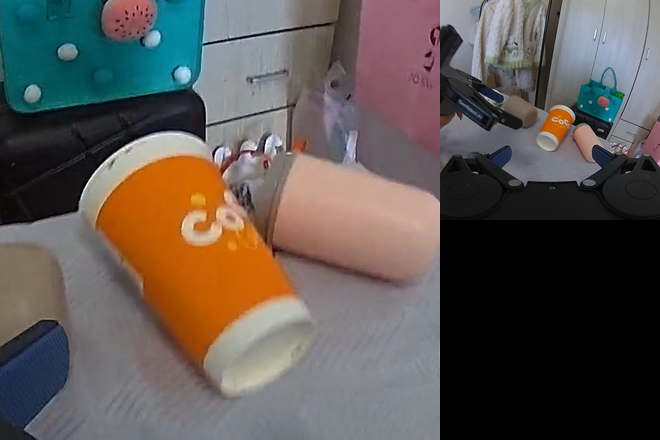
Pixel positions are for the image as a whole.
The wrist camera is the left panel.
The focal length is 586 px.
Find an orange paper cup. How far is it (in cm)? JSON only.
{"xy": [200, 259], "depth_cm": 27.9}
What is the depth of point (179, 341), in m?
0.310
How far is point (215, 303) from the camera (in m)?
0.267
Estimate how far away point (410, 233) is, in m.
0.340
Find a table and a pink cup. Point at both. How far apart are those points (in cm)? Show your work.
Table: at (360, 412), depth ≈ 28.4 cm
Pink cup: at (360, 224), depth ≈ 34.4 cm
Difference across the image ≈ 9.5 cm
Depth difference = 34.4 - 28.4 = 6.0 cm
Total distance = √(difference across the image² + depth difference²) = √(9.5² + 6.0²) = 11.2 cm
